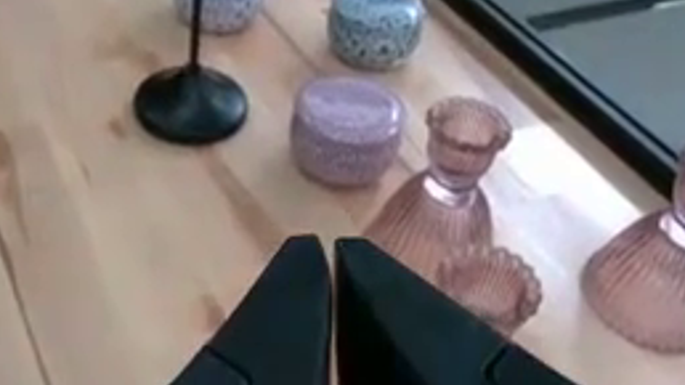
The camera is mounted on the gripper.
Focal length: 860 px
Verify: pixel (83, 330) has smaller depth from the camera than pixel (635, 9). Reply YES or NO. YES.
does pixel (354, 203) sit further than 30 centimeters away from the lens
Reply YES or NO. YES.
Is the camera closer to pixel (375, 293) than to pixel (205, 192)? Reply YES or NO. YES.
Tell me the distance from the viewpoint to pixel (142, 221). 44.6 centimeters.
